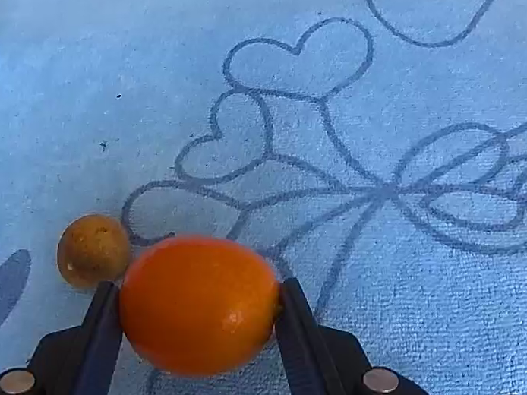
If you sort the small brownish fruit located at x=95, y=249 and the orange located at x=196, y=301 by x ascending, which is at index 0, the orange located at x=196, y=301 or the small brownish fruit located at x=95, y=249?
(a) the orange
(b) the small brownish fruit
(b)
For someone standing behind the camera and facing the same way, is the small brownish fruit located at x=95, y=249 to their left or right of the orange located at x=196, y=301?
(a) left
(b) right
(a)
Should the camera pan left to bring the blue towel located at x=512, y=163 to the centre of the shot?
(a) no
(b) yes
(a)
